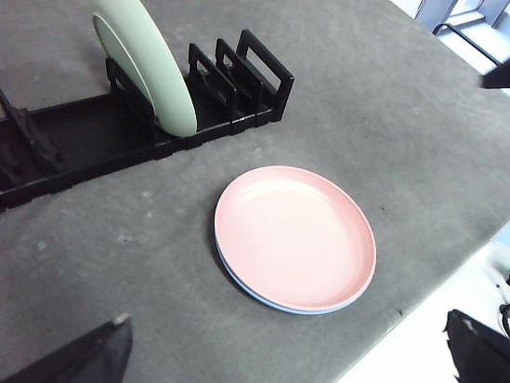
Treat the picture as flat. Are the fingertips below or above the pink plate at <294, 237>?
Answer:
Below.
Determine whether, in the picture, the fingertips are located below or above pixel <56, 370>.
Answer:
Above.
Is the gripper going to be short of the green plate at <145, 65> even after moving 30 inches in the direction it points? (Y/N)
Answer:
N.
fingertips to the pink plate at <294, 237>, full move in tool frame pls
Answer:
Right by 0.2 inches, then down by 5.1 inches, then forward by 15.0 inches.
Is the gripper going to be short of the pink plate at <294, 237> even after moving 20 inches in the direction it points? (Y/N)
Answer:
N.
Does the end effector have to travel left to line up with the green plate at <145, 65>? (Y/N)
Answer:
Y.
